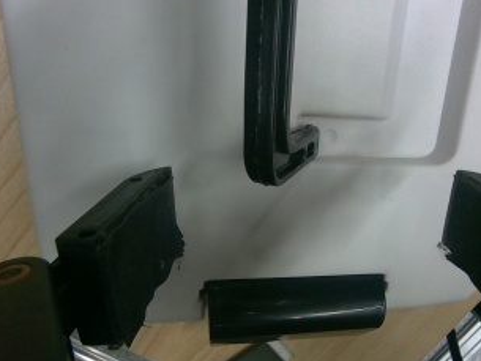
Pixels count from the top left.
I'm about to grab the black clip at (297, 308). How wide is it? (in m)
0.022 meters

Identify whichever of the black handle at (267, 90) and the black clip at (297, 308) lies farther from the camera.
The black clip

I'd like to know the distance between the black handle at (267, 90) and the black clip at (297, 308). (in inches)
3.6 inches

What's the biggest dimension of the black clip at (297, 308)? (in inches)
2.7 inches

